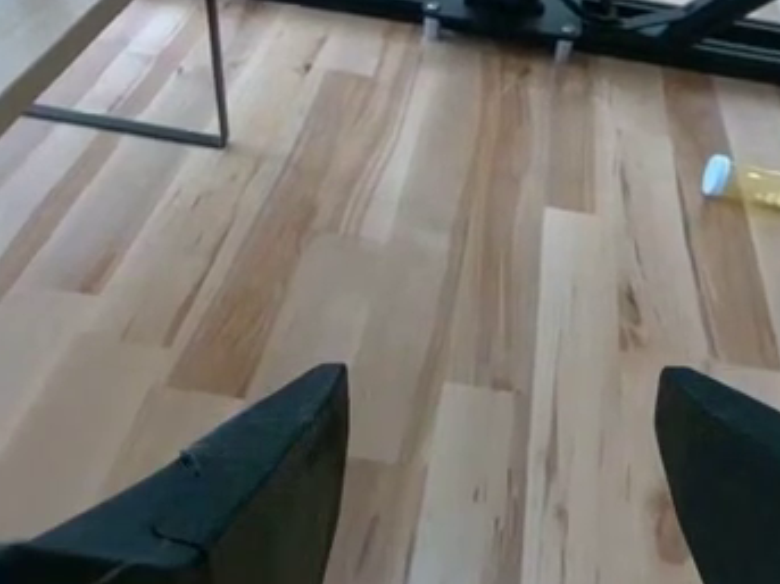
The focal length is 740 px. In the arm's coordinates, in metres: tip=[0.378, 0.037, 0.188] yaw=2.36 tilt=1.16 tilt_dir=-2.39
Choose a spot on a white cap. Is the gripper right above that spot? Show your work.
White cap: at (722, 167)
Going straight down, the gripper lands: below the image
Offset right in the image ≈ 0.182 m
Offset up in the image ≈ 0.325 m
Image right, in the arm's axes = (cos(yaw), sin(yaw)) = (cos(2.36), sin(2.36)) = (-0.710, 0.704)
Image up, in the arm's axes = (-sin(yaw), cos(yaw)) = (-0.704, -0.710)
Move = offset right · image right + offset up · image up = 0.182 · (-0.710, 0.704) + 0.325 · (-0.704, -0.710) = (-0.358, -0.103) m
New position = tip + move = (0.378, 0.037) + (-0.358, -0.103) = (0.020, -0.066) m
Distance to move = √((-0.358)² + (-0.103)²) = 0.373 m
Lined up (within 0.02 m)? 0.373 ≥ 0.02, so no
